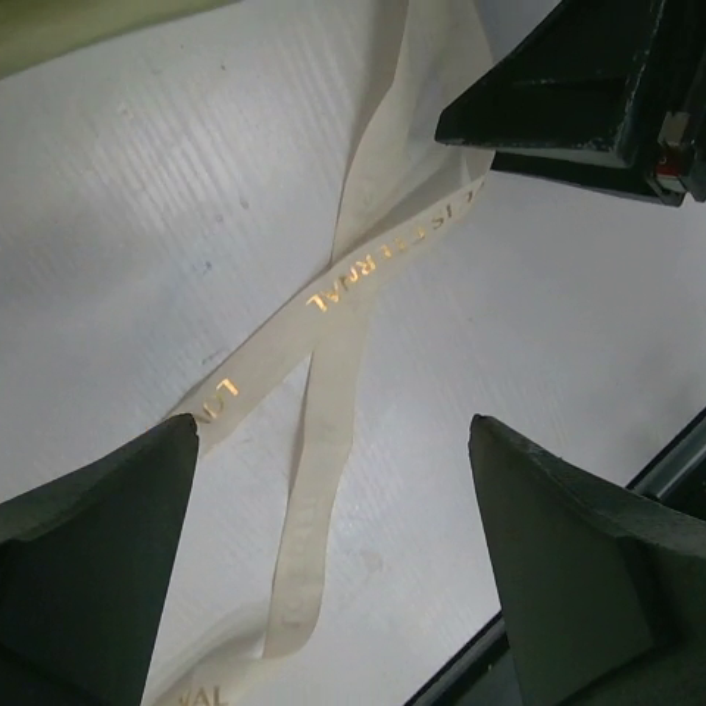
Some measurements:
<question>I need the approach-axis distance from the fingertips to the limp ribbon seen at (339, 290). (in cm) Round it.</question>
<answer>Something like 11 cm.</answer>
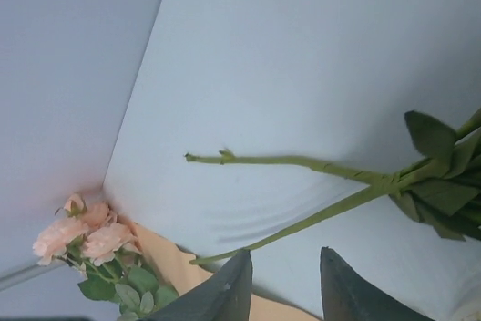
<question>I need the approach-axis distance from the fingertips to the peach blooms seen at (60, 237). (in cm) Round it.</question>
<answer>Something like 18 cm.</answer>
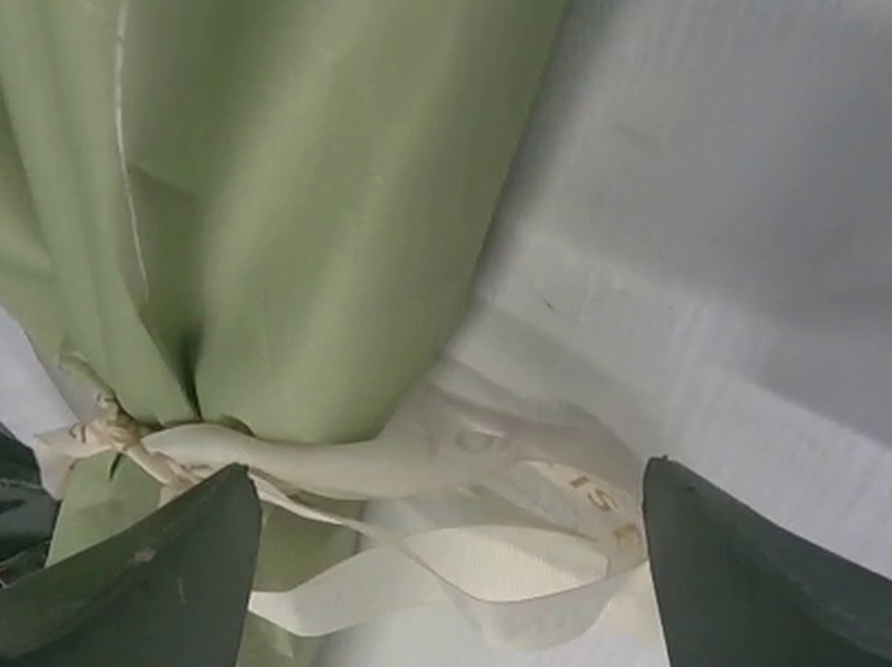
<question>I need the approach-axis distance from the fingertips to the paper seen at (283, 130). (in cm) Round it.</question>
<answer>Something like 6 cm.</answer>
